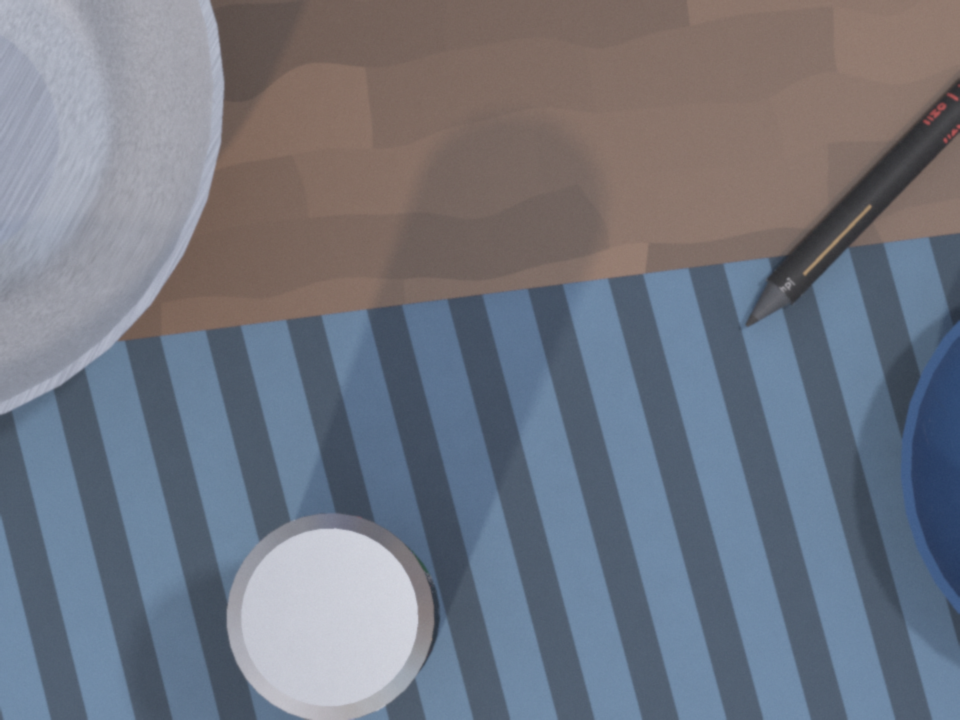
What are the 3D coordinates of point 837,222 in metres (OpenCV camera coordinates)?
(0.109, -0.042, 0.801)

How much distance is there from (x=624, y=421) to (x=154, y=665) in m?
0.16

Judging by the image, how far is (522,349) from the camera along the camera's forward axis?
2.654ft

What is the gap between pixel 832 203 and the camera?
2.667 feet

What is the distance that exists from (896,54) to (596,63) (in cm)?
9.3

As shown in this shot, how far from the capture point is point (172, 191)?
2.546 ft

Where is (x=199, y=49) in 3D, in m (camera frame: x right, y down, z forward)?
(-0.081, -0.090, 0.762)

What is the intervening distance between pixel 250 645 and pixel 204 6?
18.9cm

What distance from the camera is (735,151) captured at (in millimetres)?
814

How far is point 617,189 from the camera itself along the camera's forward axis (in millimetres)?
813

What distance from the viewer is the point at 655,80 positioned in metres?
0.82

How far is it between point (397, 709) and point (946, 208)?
0.750ft

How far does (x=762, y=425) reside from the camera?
807 millimetres

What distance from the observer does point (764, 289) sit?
80.3 cm

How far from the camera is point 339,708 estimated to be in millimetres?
666

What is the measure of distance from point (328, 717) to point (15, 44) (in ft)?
0.85

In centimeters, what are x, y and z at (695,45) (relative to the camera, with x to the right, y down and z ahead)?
(6.7, -9.8, 81.7)

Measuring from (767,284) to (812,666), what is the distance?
0.12m
